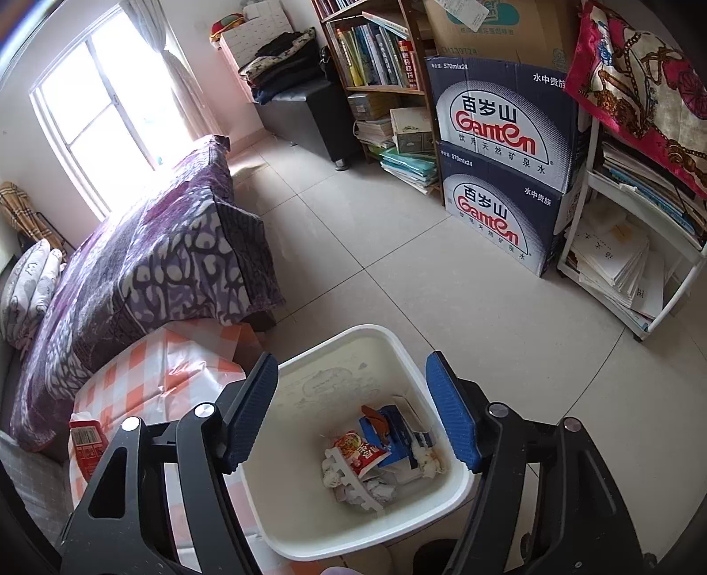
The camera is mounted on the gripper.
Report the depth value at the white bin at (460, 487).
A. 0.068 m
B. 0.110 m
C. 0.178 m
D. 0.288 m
C

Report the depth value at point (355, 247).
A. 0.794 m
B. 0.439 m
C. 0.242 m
A

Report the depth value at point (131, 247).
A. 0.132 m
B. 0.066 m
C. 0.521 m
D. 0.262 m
C

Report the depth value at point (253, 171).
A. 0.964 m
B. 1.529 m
B

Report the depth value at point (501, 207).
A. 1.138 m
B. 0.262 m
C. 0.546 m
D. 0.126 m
C

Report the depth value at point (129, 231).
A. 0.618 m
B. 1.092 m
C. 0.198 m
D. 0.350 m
A

